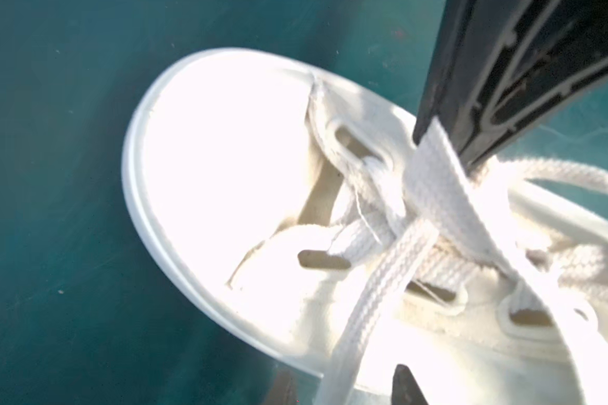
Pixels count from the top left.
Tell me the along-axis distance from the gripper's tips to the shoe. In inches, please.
1.3

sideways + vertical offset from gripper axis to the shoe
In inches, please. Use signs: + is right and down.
[-0.3, -0.8]

